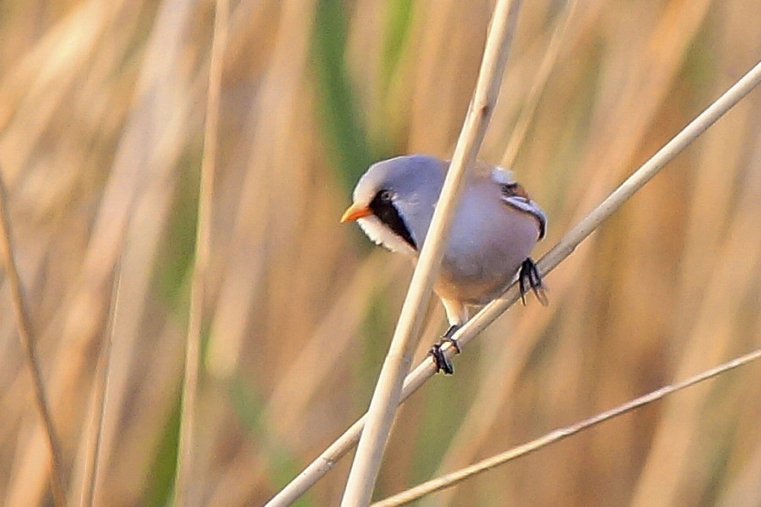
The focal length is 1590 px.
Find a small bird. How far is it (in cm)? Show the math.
Location: (471, 233)
Opposite edges: (366, 172), (546, 297)
Size in pixels = √((546 − 366)² + (297 − 172)²) = 219 px
Physical size ≈ 7.5 cm
Distance = focal length × physical size / size in pixels = 1590 × 7.5 / 219 = 54.5 cm
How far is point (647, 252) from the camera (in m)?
0.674
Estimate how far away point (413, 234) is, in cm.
53.6
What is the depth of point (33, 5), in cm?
66.1
